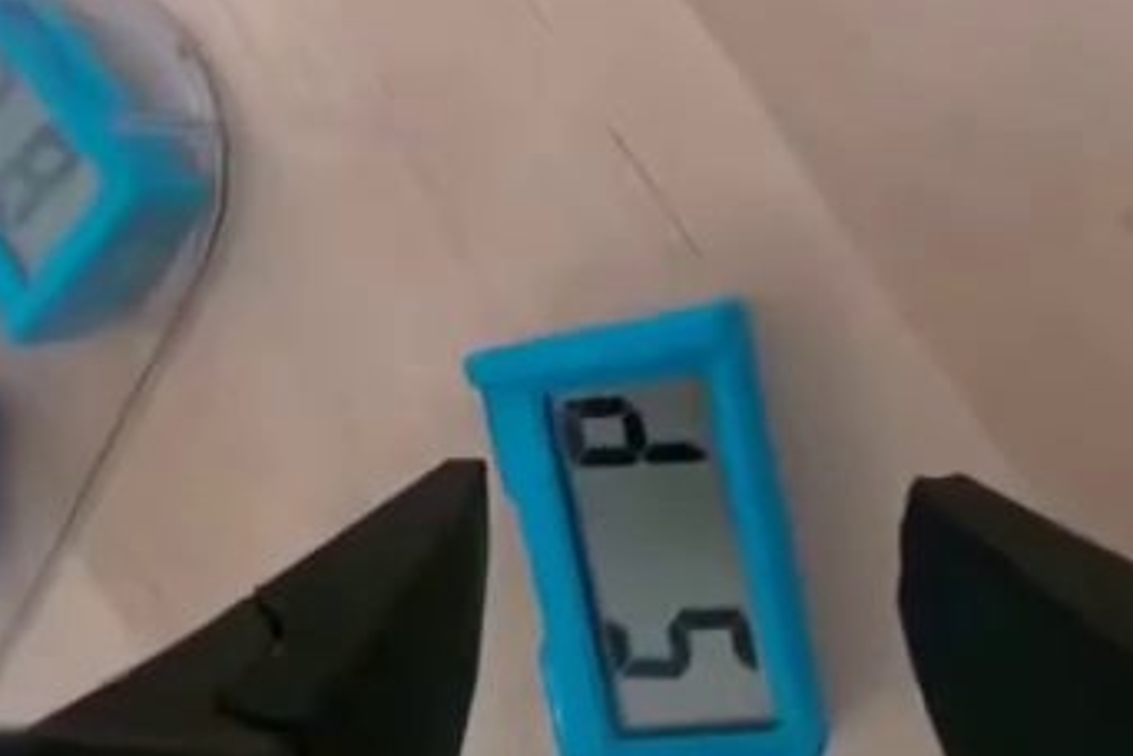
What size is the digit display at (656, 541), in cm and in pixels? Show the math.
Actual span ≈ 4.5 cm
Edges: (624, 384), (695, 728)
Span in the image = sqrt((695 - 624)^2 + (728 - 384)^2) = 351 px
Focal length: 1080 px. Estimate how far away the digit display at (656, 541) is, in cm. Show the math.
Distance from the camera = focal length * actual span / span in the image = 1080 * 4.5 / 351 = 13.8 cm
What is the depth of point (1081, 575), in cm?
7.8
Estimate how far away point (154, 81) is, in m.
0.172
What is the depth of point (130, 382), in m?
0.179
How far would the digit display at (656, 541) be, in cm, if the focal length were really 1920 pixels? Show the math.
Distance from the camera = focal length * actual span / span in the image = 1920 * 4.5 / 351 = 24.6 cm
